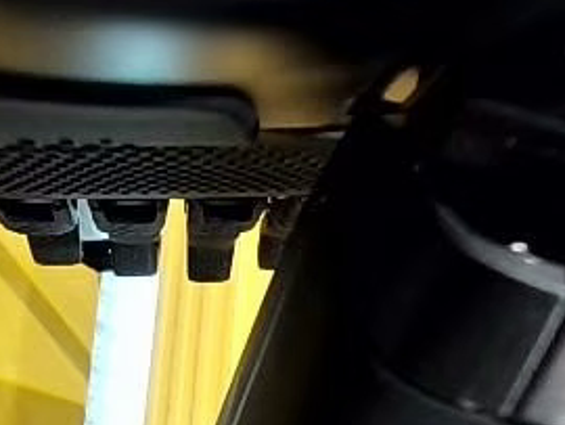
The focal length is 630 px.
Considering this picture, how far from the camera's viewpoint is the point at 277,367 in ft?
0.23

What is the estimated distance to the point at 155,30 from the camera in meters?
0.05

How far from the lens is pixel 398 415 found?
2.46 inches

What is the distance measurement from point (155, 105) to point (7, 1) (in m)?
0.02

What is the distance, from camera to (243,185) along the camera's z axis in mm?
96

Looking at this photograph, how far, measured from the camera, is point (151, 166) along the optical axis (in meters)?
0.09

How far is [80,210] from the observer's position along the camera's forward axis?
0.17 m

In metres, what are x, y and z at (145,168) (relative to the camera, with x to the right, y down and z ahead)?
(-0.019, -0.006, 0.087)

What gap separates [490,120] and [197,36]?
0.03 metres

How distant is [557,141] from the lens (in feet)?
0.21

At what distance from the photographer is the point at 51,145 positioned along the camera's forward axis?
7.5 centimetres

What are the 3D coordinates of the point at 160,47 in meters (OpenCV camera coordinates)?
(-0.010, -0.014, 0.055)

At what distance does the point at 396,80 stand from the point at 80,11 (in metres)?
0.03

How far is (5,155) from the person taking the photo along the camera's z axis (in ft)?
0.25

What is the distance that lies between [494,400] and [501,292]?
0.01 m

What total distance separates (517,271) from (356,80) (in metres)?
0.02

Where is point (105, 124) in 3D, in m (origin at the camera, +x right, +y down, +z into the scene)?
(-0.019, -0.009, 0.067)
